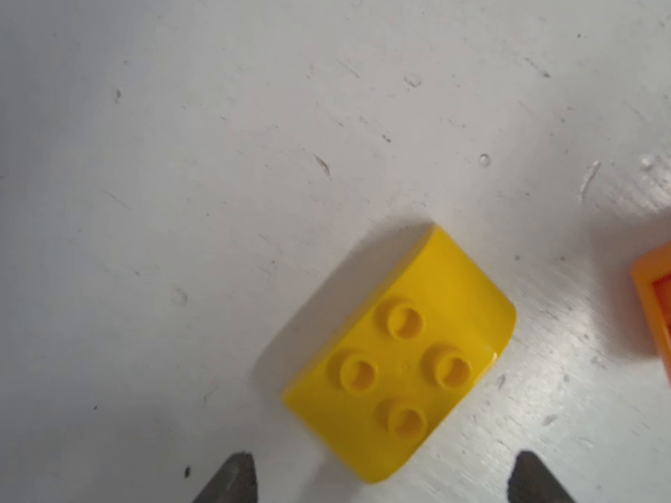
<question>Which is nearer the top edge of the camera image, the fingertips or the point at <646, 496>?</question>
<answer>The fingertips.</answer>
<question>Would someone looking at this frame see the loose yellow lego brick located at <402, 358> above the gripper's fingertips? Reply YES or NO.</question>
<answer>YES.</answer>
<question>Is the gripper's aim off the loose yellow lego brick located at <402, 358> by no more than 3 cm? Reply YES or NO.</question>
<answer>YES.</answer>
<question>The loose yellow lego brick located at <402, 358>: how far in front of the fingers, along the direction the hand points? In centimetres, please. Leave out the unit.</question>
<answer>1.8</answer>
